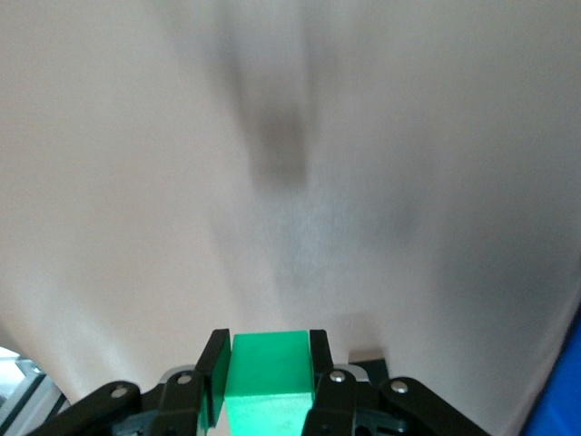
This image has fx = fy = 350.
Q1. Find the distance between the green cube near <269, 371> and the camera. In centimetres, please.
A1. Approx. 14.4 centimetres

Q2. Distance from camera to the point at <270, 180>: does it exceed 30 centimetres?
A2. No

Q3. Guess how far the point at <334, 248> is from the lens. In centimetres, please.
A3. Approx. 26.7 centimetres

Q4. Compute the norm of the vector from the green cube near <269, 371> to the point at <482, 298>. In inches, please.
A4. Approx. 8.8 inches

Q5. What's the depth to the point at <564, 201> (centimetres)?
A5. Approx. 24.4 centimetres

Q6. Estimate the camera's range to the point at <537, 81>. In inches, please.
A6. Approx. 8.0 inches

